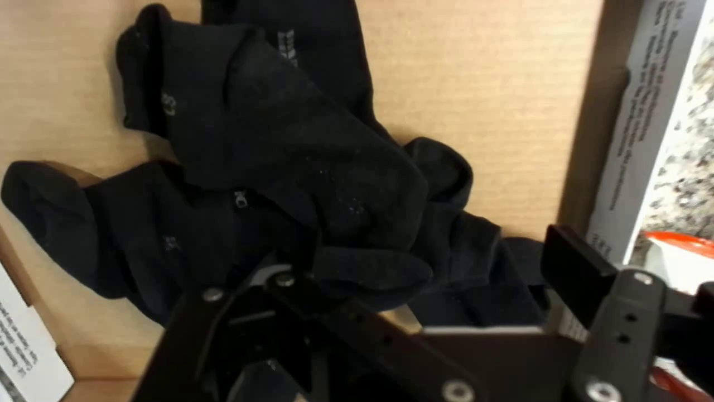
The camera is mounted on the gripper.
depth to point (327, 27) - 20.0 cm
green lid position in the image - not in this picture
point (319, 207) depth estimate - 22.9 cm
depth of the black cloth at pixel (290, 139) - 20.5 cm
